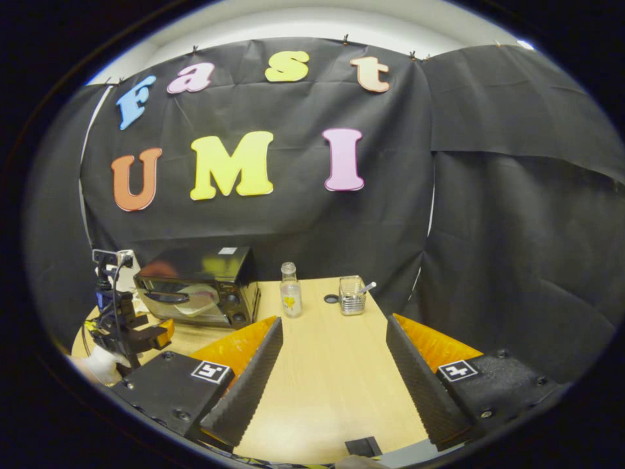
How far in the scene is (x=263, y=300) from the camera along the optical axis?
0.67 meters

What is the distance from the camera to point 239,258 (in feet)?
2.01

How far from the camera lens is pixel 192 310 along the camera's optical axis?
0.49 m

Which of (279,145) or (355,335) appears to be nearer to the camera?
(355,335)

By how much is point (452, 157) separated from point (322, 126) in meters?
0.59

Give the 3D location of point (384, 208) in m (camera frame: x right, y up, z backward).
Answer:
(0.329, 0.140, -0.912)

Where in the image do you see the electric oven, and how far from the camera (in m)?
[198, 286], 0.479 m

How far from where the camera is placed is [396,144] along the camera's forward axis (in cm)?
82.2

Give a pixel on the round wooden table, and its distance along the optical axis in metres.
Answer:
[329, 383], 0.344 metres

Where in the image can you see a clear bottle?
(290, 299)

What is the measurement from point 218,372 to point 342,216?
0.86m

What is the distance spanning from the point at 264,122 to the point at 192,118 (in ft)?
1.12

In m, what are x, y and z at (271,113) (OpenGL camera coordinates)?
(-0.183, 0.580, -0.730)

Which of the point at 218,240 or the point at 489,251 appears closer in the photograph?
the point at 489,251

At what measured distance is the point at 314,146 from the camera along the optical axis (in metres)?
0.80

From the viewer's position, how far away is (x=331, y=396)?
1.012ft

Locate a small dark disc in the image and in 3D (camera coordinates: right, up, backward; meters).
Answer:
(331, 299), at (0.060, -0.248, -0.671)

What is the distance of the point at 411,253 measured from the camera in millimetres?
998

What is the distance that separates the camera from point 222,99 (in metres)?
0.66

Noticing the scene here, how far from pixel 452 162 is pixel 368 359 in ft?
2.97
